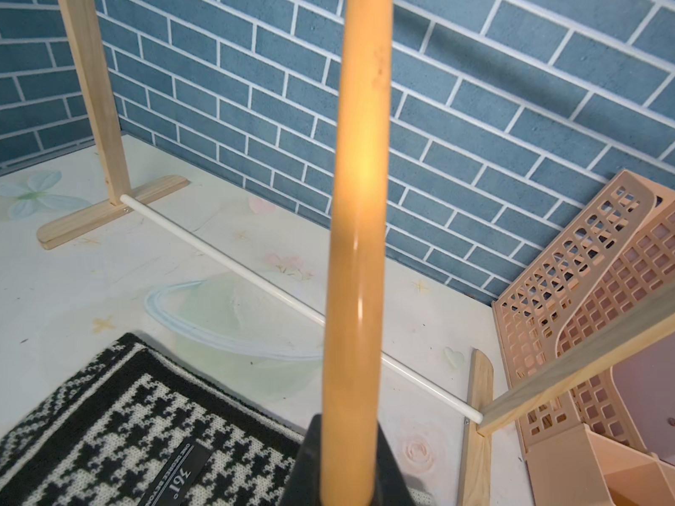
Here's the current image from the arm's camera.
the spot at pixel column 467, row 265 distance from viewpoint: 0.553 m
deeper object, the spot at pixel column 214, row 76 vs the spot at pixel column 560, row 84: The spot at pixel column 214, row 76
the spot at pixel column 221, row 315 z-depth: 0.373 m
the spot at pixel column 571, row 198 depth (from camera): 0.441 m
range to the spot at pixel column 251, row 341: 0.360 m
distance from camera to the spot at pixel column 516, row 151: 0.431 m
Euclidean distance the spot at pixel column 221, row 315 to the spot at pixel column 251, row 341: 0.054 m
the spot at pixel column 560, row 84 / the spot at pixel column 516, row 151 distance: 0.086 m
